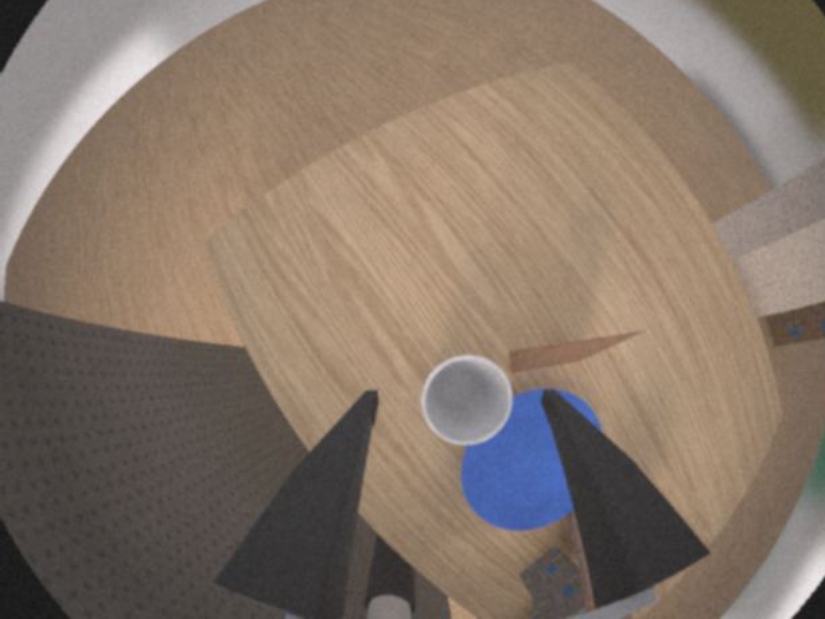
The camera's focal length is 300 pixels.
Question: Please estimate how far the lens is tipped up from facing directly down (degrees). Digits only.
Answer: 9

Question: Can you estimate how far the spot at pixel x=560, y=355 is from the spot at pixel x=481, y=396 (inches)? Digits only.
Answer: 4.7

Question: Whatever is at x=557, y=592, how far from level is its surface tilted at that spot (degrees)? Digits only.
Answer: 90

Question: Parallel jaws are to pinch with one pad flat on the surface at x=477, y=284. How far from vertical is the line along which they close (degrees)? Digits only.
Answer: 0

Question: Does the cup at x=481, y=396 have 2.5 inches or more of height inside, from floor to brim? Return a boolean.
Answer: true

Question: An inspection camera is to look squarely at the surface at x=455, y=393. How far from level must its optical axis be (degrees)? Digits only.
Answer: 90

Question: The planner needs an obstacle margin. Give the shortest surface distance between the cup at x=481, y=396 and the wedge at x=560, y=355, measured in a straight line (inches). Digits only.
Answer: 1.8

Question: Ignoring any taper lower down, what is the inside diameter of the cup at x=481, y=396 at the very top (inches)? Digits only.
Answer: 3.5

